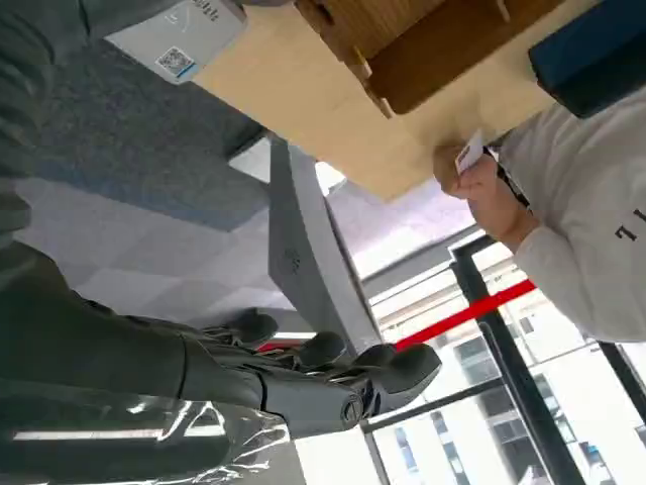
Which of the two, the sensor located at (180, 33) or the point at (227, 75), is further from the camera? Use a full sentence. Between the sensor located at (180, 33) and the point at (227, 75), the more distant from the lens is the point at (227, 75).
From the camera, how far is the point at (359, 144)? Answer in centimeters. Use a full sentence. The point at (359, 144) has a depth from the camera of 59.0 cm.
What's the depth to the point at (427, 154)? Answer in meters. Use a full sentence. The point at (427, 154) has a depth from the camera of 0.683 m.
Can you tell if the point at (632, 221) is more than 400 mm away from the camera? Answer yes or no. Yes.
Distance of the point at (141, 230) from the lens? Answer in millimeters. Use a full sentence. The point at (141, 230) lies at roughly 1999 mm from the camera.
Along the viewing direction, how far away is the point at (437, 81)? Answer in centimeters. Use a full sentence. The point at (437, 81) has a depth from the camera of 31.8 cm.
